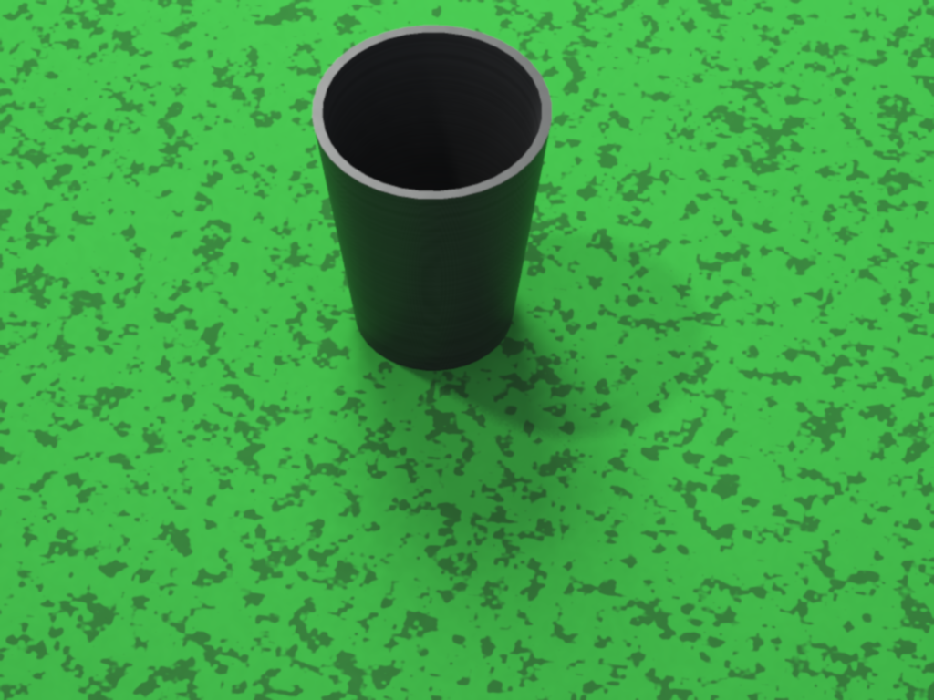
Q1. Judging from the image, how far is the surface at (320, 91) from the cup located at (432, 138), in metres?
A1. Just about 0.06m.

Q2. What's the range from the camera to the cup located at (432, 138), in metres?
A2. Approximately 1.20m.

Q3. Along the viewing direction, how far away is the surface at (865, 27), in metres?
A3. It's 1.30m away.

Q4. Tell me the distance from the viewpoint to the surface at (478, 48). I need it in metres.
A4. Roughly 1.18m from the viewpoint.

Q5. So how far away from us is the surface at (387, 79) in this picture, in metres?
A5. The depth is 1.18m.

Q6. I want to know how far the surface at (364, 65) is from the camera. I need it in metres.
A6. It's 1.17m away.

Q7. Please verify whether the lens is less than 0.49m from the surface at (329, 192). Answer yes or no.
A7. No.

